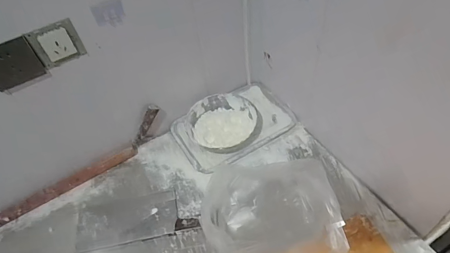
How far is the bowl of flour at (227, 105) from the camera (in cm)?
84.1
